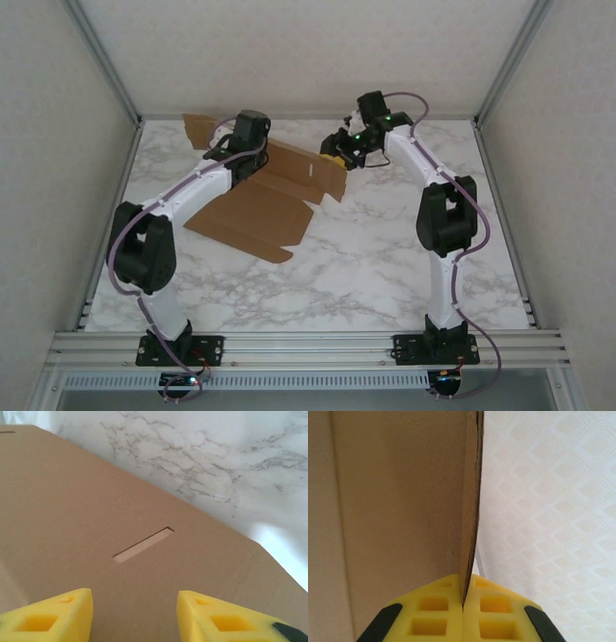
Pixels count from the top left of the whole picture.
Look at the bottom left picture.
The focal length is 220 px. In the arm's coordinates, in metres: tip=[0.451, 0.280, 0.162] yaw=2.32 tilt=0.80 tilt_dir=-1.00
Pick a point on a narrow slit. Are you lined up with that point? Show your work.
Narrow slit: pixel (143, 544)
Where the gripper would land if lowered vertically: (256, 521)
Error right in the picture ≈ -0.044 m
Error up in the picture ≈ -0.006 m
Picture right, in the arm's axes = (cos(yaw), sin(yaw)) = (cos(2.32), sin(2.32)) = (-0.681, 0.732)
Picture up, in the arm's axes = (-sin(yaw), cos(yaw)) = (-0.732, -0.681)
Move = error right × picture right + error up × picture up = -0.044 × (-0.681, 0.732) + (-0.006) × (-0.732, -0.681) = (0.034, -0.028) m
New position = tip + move = (0.451, 0.280) + (0.034, -0.028) = (0.485, 0.252) m
Distance to move = √(0.034² + (-0.028)²) = 0.044 m
Lined up (within 0.02 m)? 0.044 ≥ 0.02, so no
